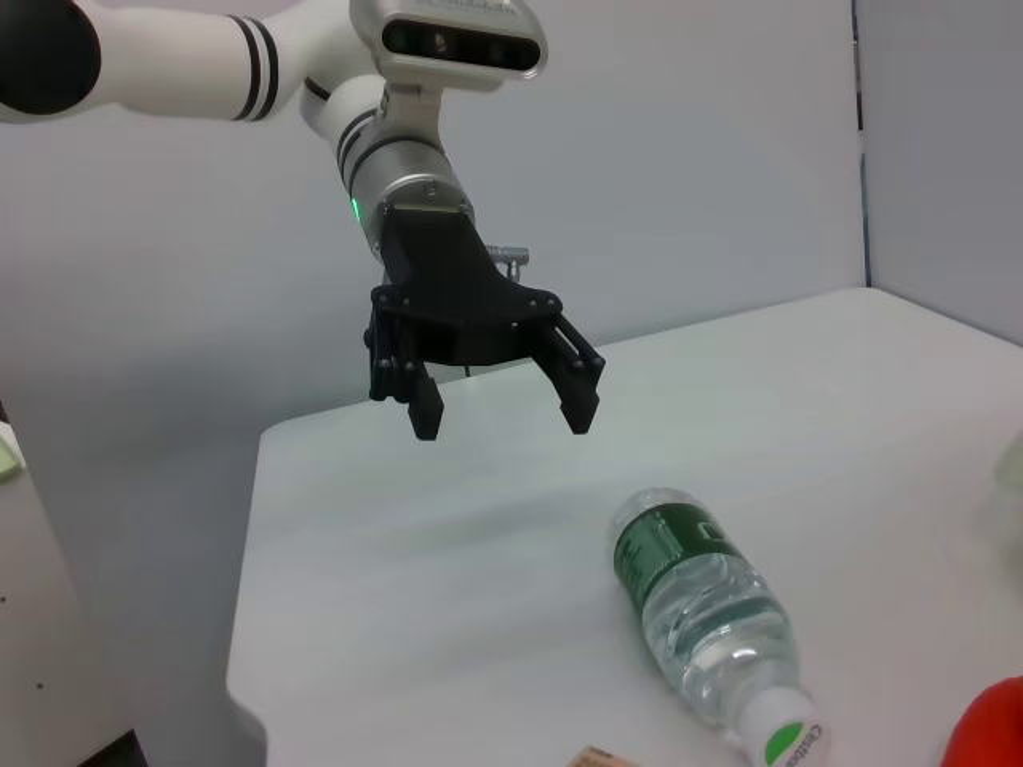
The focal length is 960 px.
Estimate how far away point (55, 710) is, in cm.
154.2
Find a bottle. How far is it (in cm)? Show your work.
Location: (704, 615)
Endpoints: (662, 672), (776, 600)
Apparent size = √((776 - 662)² + (672 - 600)²) = 135 px
Physical size ≈ 5.9 cm
Depth = focal length × physical size / apparent size = 960 × 5.9 / 135 = 42.0 cm
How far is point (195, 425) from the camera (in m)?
0.881
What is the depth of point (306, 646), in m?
0.540
